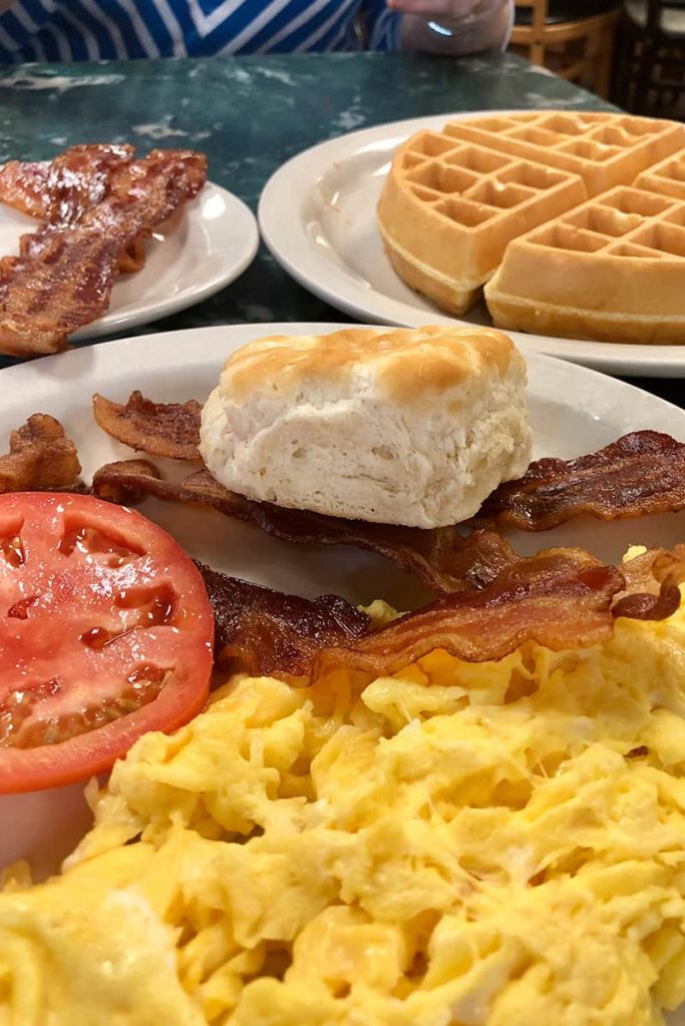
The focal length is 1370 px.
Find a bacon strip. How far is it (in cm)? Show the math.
Location: (305, 527)
Edge pixels: (95, 472), (508, 564)
Size in pixels = sqrt((508 - 95)^2 + (564 - 472)^2) = 423 px
Real size ≈ 9.2 cm
Depth = focal length * real size / size in pixels = 1370 * 9.2 / 423 = 29.8 cm
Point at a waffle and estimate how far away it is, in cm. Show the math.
Location: (462, 213)
Edge pixels: (386, 248), (575, 174)
Size in pixels = sqrt((575 - 386)^2 + (248 - 174)^2) = 203 px
Real size ≈ 6.7 cm
Depth = focal length * real size / size in pixels = 1370 * 6.7 / 203 = 45.2 cm
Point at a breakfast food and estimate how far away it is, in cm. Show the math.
Location: (370, 423)
Edge pixels: (201, 429), (527, 420)
Size in pixels = sqrt((527 - 201)^2 + (429 - 420)^2) = 326 px
Real size ≈ 6.9 cm
Depth = focal length * real size / size in pixels = 1370 * 6.9 / 326 = 29.0 cm
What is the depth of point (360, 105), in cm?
62.3
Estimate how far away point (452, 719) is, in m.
0.252
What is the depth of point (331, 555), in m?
0.314
